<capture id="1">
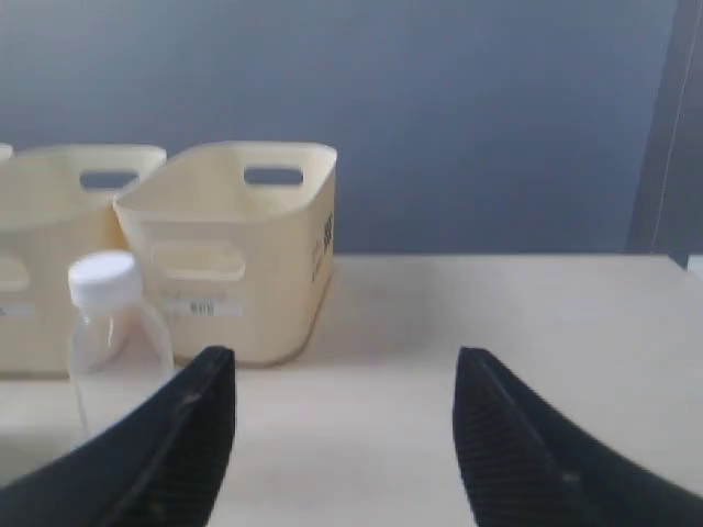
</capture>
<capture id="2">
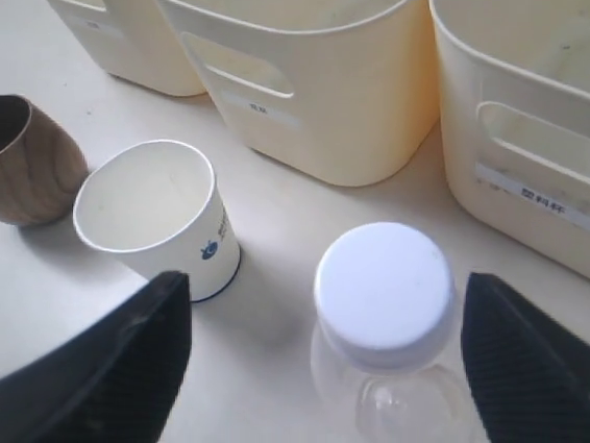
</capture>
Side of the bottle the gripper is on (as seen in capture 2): left
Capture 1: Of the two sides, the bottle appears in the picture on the left.
